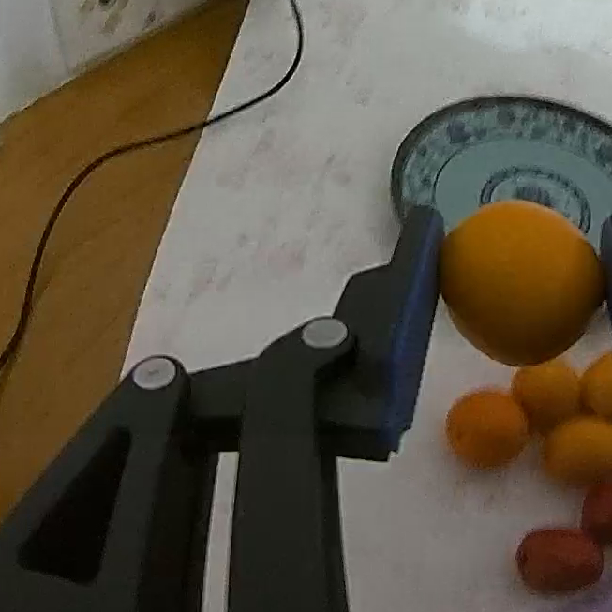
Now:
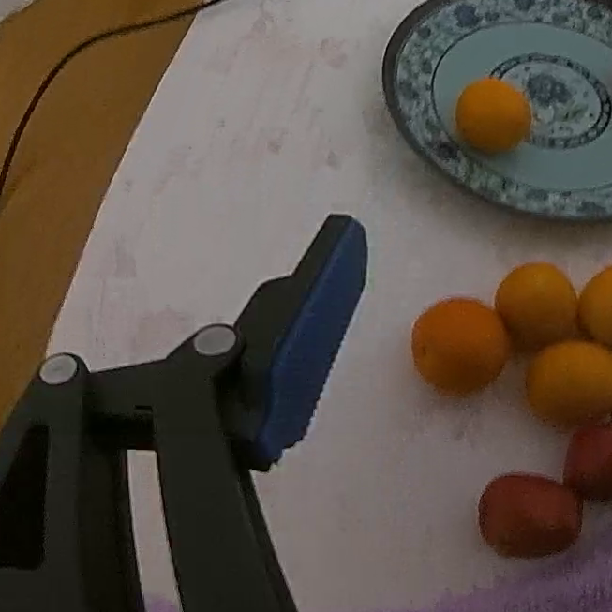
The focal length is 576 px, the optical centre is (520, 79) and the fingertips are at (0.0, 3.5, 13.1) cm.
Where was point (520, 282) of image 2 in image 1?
[532, 371]
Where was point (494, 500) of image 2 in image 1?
[529, 550]
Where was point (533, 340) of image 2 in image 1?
[547, 419]
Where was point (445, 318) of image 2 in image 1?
[473, 405]
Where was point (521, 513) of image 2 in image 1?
[552, 558]
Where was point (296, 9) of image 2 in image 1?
[298, 126]
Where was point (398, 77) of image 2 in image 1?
[404, 194]
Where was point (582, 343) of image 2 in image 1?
[586, 417]
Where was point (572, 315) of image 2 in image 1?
[576, 396]
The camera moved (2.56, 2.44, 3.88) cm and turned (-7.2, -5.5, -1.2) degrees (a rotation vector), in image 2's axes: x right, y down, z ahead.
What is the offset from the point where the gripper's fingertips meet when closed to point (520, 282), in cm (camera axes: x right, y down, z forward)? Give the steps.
Match in image 1: (532, 371)
Lens distortion: significant, but it mostly cancels in the depth
Without the rotation = (532, 371) rotated by (7.2, 5.5, 1.2) degrees = (580, 287)
Shift in x = 580 - 520 = 60 px
Pixels from centre = 580 - 520 = 60 px
Depth = (focal length * move right - pixels from centre * move ahead) / shift = (576 * 2.56 - 60 * 3.88) / 60 = (1474.56 - 232.8) / 60 = 1241.76 / 60 = 20.7 cm
Right of the camera ~ 0.0 cm
Down from the camera ~ 7.6 cm
From the fingertips = (right, down, depth) - fingertips = (0.0, 7.6, 20.7) - (0.0, 3.5, 13.1) = (0.0, 4.1, 7.6) cm
If I closed now, would that point be between the fingertips? no
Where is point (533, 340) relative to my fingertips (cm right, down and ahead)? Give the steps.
Match in image 1: (547, 419)
Lens distortion: significant, but it mostly cancels in the depth
Without the rotation = (547, 419) rotated by (7.2, 5.5, 1.2) degrees = (593, 331)
Shift in x = 593 - 533 = 60 px
Pixels from centre = 593 - 520 = 73 px
Depth = (focal length * move right - pixels from centre * move ahead) / shift = (576 * 2.56 - 73 * 3.88) / 60 = (1474.56 - 283.24) / 60 = 1191.32 / 60 = 19.9 cm
Right of the camera ~ 0.5 cm
Down from the camera ~ 9.7 cm
From the fingertips = (right, down, depth) - fingertips = (0.5, 9.7, 19.9) - (0.0, 3.5, 13.1) = (0.5, 6.2, 6.8) cm
If I closed now, would that point be between the fingertips? no
